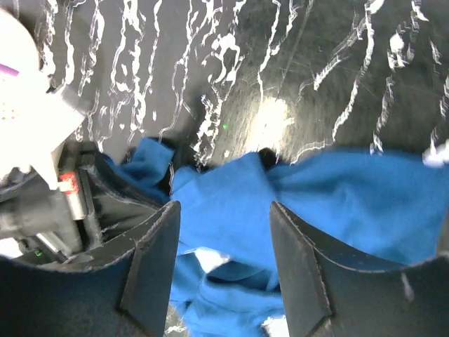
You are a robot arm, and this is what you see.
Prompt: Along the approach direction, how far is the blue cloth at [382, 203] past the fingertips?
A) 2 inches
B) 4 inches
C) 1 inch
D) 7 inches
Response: C

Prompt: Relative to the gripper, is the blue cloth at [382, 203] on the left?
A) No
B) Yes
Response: A

